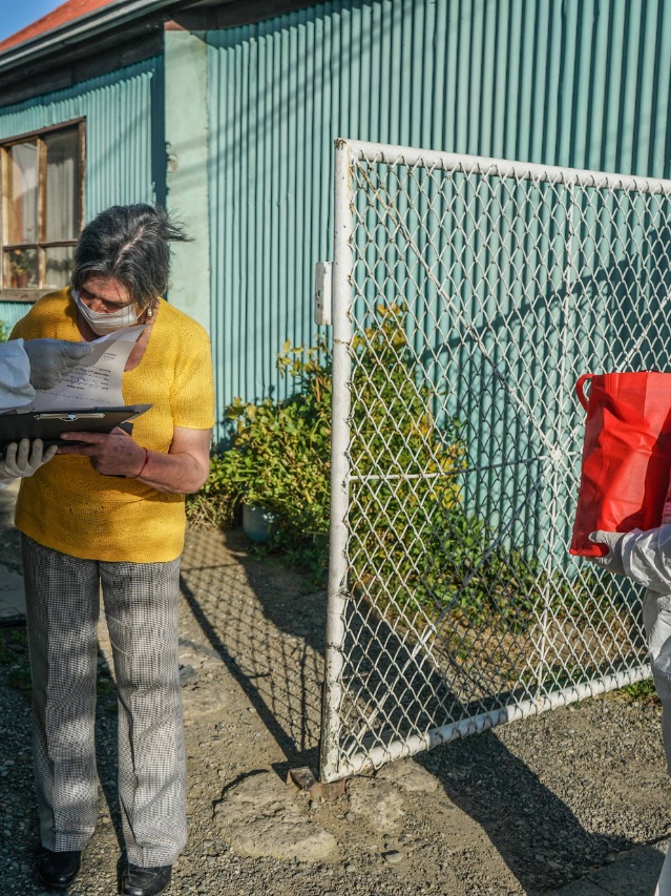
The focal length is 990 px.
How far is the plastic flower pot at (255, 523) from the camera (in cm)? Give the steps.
Edge pixels: (257, 506), (257, 544)
Physical size ≈ 24.8 cm
Apparent size = 544 - 506 = 38 px
Depth = focal length × physical size / apparent size = 990 × 24.8 / 38 = 646.1 cm
